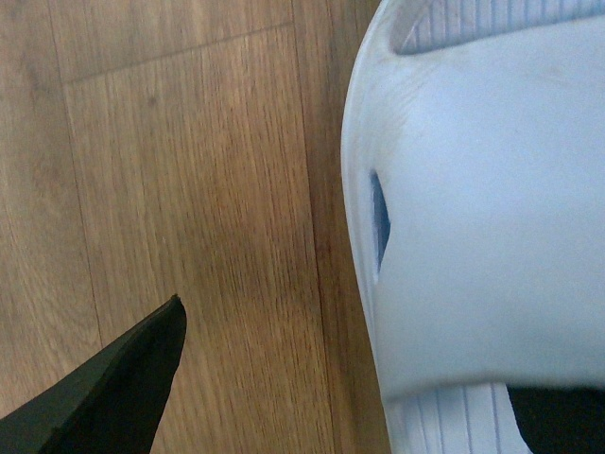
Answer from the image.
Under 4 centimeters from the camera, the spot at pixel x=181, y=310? no
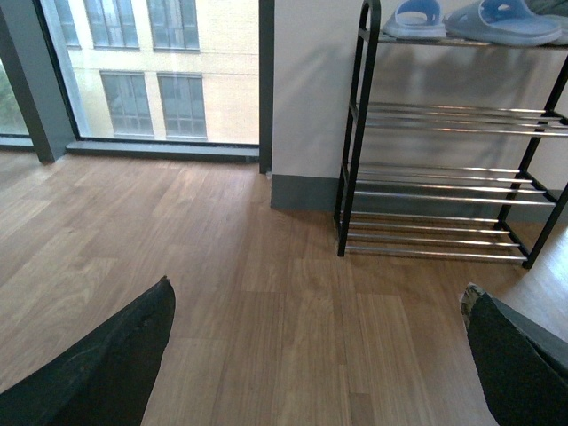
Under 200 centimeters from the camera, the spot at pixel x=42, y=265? yes
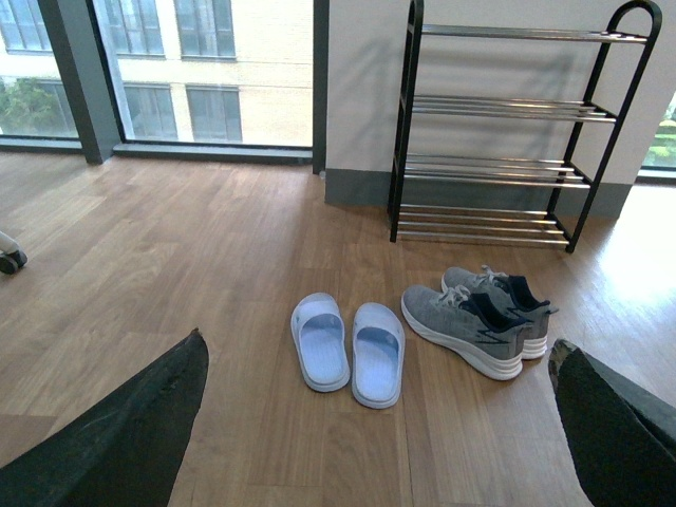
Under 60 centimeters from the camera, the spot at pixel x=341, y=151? no
